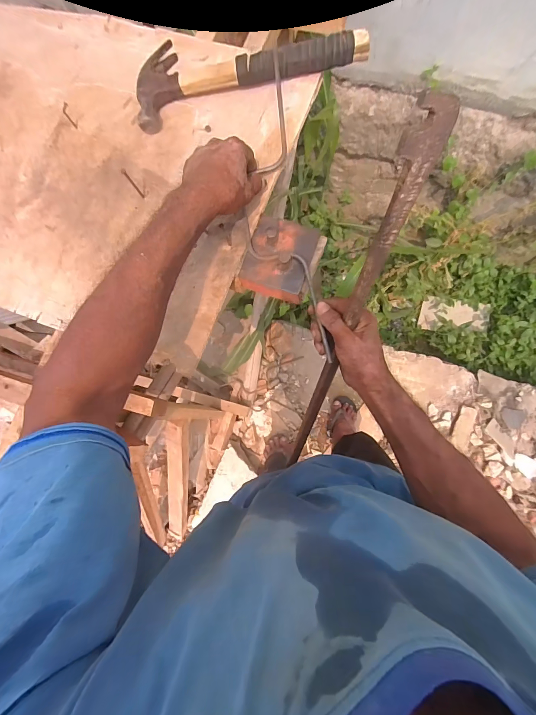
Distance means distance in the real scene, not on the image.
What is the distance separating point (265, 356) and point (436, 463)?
103.0 centimetres

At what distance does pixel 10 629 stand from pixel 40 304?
1.402 ft

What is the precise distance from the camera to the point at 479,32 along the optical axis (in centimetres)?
89.5

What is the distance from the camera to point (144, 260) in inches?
12.13

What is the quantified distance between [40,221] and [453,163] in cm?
121.6

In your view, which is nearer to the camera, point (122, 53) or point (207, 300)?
point (207, 300)

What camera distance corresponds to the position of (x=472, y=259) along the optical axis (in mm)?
1423

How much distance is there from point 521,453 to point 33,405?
153.2 centimetres

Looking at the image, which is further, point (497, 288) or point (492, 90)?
point (497, 288)

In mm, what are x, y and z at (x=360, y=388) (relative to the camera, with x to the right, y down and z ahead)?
(119, 40, 429)

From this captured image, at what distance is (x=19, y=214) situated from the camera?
1.616 feet

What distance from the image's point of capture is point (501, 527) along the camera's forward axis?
1.118 feet

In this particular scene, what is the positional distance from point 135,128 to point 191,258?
0.235m

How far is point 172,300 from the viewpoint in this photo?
44.7 cm

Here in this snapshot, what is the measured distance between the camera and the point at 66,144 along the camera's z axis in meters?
0.511

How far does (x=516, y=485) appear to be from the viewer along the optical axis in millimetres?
1234

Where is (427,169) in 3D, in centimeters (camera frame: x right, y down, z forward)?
(14.2, -16.8, 29.7)

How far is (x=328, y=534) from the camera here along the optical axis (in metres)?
0.261

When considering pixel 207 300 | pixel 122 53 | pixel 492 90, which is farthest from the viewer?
pixel 492 90

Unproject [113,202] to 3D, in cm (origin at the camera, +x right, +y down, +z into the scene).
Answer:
(-22.9, -22.9, 49.3)

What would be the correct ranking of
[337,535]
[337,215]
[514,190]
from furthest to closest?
[337,215], [514,190], [337,535]

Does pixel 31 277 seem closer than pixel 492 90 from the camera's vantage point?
Yes

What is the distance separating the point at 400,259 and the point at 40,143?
150.2 cm
